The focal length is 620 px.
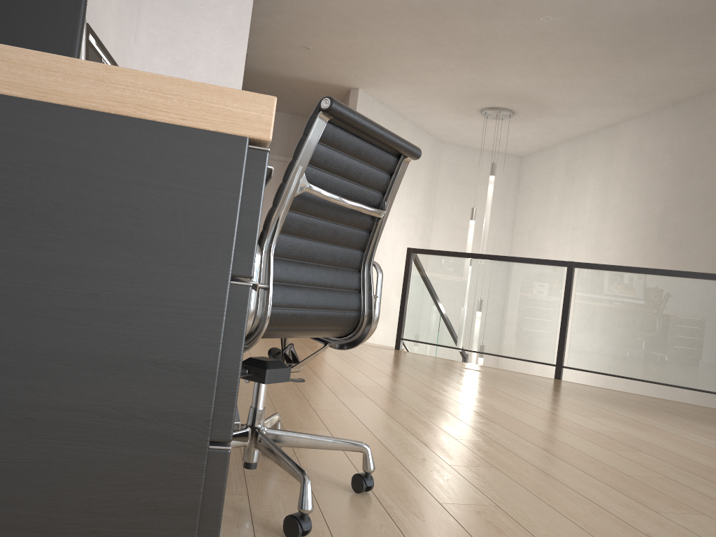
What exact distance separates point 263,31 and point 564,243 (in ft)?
14.2

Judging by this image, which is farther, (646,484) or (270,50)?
(270,50)

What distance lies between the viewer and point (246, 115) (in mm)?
563

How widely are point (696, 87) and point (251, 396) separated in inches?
193

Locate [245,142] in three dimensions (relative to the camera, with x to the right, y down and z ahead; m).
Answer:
(-0.10, -0.11, 0.56)

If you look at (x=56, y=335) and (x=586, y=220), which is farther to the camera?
(x=586, y=220)

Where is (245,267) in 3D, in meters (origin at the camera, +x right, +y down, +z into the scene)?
(-0.10, 0.00, 0.57)

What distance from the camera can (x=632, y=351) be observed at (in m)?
4.95

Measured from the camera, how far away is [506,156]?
29.2 ft

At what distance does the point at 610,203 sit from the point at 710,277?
2.24 metres

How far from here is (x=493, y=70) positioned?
5739mm

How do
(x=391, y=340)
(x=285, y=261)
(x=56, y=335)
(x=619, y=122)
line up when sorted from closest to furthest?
(x=56, y=335)
(x=285, y=261)
(x=619, y=122)
(x=391, y=340)

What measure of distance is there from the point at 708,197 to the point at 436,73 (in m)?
2.69

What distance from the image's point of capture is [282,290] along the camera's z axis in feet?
4.85

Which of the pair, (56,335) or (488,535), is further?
(488,535)

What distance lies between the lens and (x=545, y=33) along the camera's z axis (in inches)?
189

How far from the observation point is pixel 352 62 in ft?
19.6

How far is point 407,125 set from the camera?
7.76 meters

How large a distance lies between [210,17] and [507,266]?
130 inches

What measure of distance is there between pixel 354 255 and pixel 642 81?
4.85m

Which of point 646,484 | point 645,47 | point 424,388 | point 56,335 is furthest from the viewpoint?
point 645,47

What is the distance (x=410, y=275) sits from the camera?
6.06 m

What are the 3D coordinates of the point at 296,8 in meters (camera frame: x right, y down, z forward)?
(-0.49, -2.07, 4.92)
